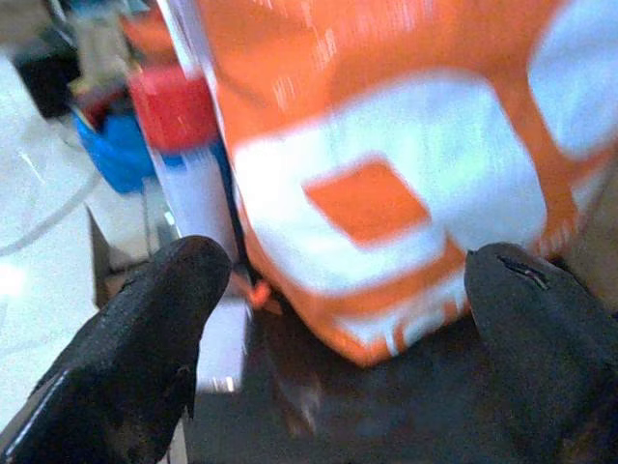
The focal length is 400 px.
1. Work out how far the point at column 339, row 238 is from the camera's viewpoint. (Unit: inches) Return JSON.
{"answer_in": 10}
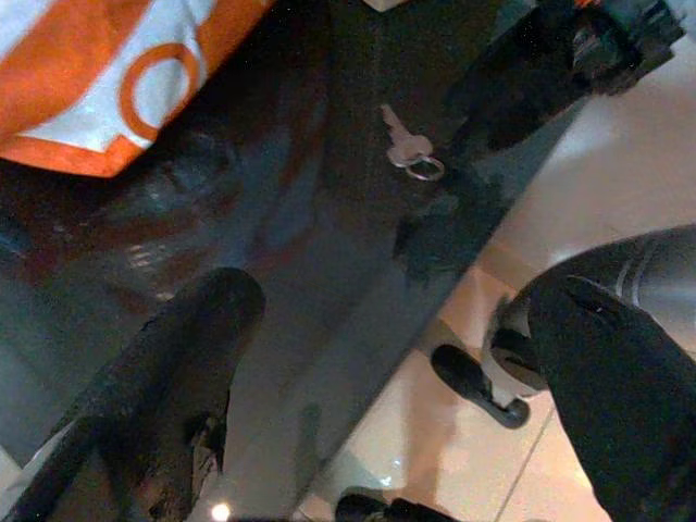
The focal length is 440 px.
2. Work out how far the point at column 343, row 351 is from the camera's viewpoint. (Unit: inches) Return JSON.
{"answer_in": 9}
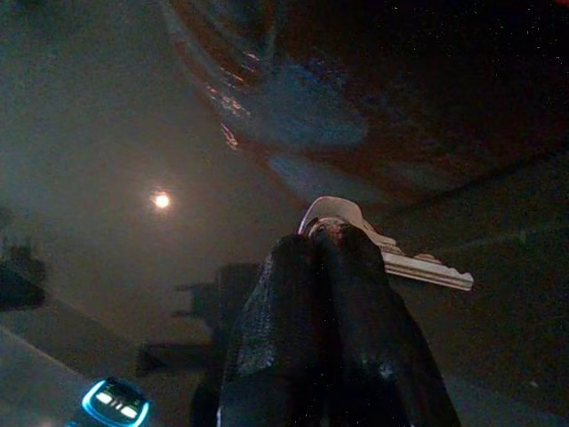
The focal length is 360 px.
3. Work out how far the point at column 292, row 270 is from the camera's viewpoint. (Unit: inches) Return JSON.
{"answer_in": 3}
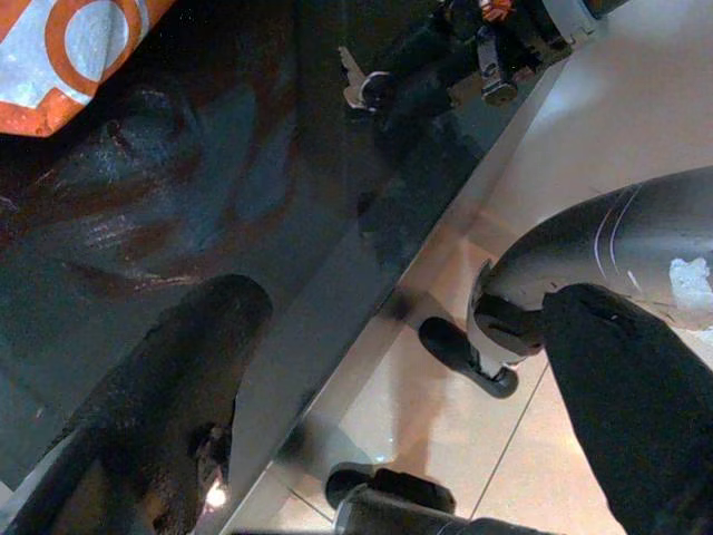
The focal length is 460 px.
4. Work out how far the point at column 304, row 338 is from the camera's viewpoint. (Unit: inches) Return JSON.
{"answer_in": 9}
